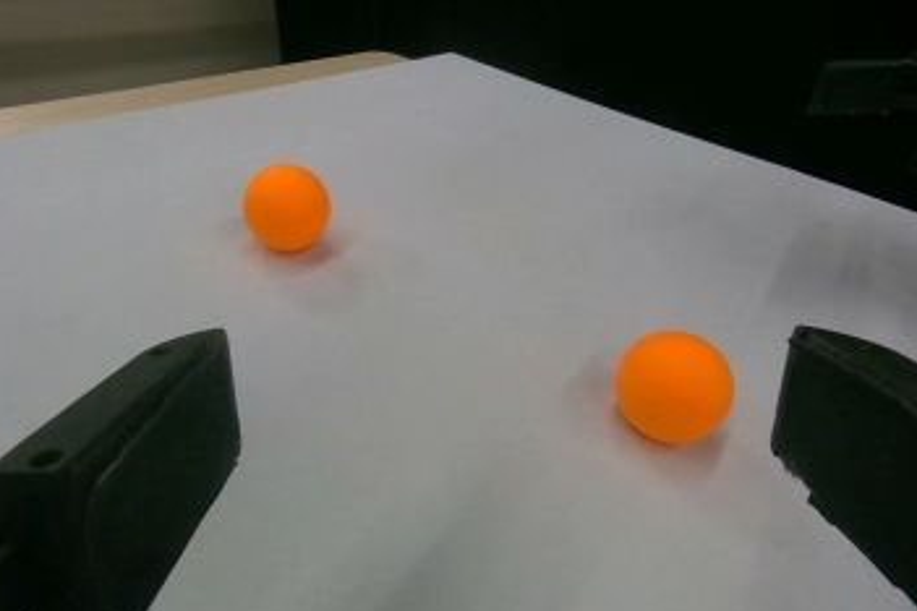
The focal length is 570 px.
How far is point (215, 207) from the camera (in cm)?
29.9
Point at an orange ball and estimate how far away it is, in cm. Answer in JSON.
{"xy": [675, 385], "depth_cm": 18.8}
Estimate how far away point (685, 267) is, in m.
0.307
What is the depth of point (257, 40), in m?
1.610
